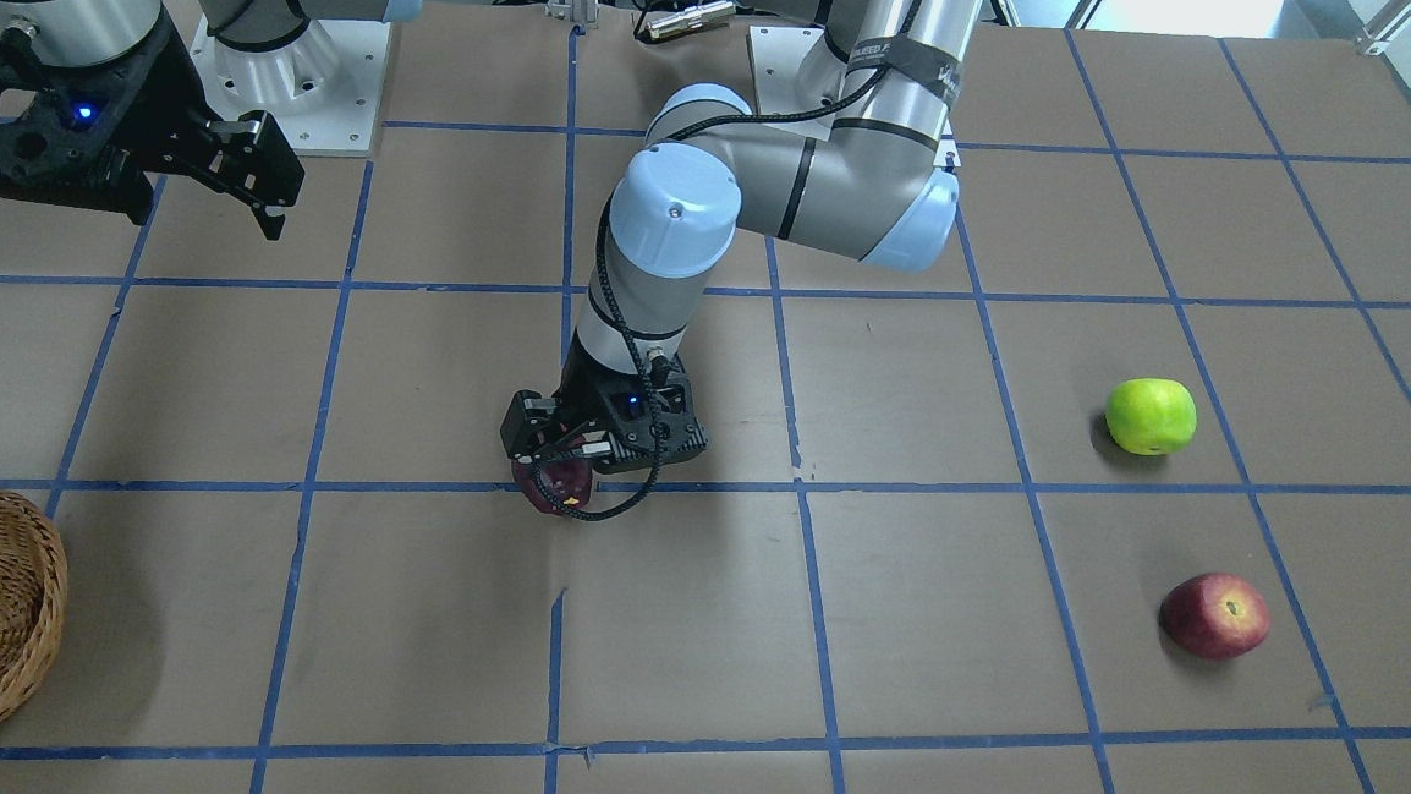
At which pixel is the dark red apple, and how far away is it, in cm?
(570, 481), 78.5 cm
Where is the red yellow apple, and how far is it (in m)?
(1217, 615), 0.757 m
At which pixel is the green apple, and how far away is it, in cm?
(1149, 417), 84.6 cm
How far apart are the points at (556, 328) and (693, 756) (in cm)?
45.2
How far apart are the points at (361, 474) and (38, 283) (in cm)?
44.4
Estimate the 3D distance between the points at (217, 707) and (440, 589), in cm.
20.9
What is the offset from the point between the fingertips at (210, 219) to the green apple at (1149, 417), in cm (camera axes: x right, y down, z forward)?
80.5, 15.4, 25.7
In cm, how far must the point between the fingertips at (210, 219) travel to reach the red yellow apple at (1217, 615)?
89.0
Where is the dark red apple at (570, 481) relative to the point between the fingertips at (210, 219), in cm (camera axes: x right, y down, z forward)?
23.4, 20.9, 19.6
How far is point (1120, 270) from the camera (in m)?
1.03
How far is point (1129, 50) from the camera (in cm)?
122.0
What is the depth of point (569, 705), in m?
0.75
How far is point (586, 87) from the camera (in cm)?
113.1
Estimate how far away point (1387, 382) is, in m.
0.96
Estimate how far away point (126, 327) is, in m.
0.92
